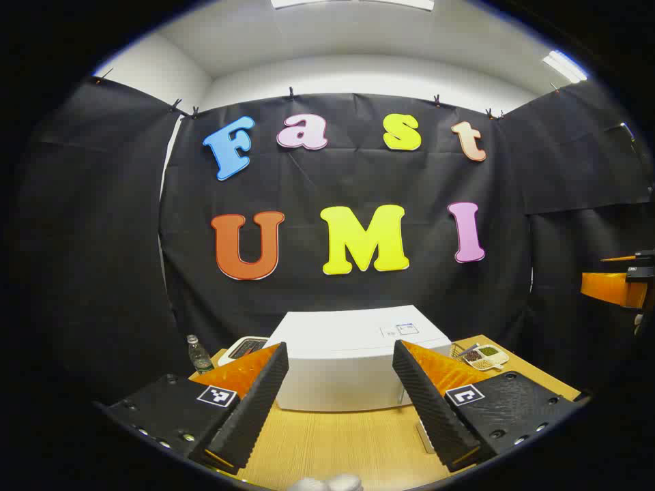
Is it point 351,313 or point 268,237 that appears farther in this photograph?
point 268,237

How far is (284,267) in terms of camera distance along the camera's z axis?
790 millimetres

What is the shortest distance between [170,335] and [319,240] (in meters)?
0.781

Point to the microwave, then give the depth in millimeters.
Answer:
[355,369], 349 millimeters

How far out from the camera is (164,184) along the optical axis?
72.9 centimetres

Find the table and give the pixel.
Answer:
(348, 444)

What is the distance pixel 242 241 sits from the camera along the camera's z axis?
2.573ft

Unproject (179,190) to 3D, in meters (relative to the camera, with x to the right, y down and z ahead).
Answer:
(-0.632, -0.263, 0.745)

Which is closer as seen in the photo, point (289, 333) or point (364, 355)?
point (364, 355)

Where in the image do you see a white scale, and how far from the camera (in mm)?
(243, 349), 487 mm

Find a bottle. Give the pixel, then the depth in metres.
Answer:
(198, 354), 0.423 metres

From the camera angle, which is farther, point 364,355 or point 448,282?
point 448,282

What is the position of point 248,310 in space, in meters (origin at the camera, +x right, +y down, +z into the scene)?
(-0.306, 0.280, 0.764)

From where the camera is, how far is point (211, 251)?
0.763 meters

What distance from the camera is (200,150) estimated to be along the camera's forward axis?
2.530 ft

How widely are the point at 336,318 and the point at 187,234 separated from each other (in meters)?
0.672

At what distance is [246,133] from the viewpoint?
802 mm

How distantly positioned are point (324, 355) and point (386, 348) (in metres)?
0.118

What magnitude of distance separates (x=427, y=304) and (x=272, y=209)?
74.0 cm

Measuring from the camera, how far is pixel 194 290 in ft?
2.386

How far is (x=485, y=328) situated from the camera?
2.448ft
